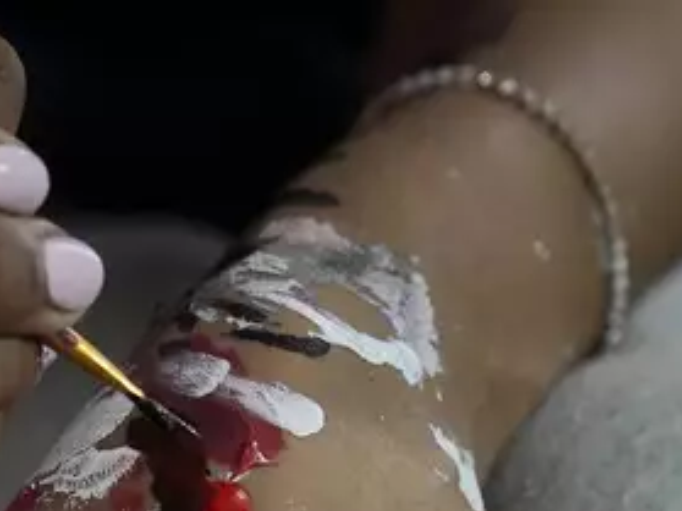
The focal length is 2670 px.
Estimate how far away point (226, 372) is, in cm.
39.5
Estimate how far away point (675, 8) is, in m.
0.459
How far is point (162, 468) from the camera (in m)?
0.382
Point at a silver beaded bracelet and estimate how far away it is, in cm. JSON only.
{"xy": [565, 140], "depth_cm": 44.5}
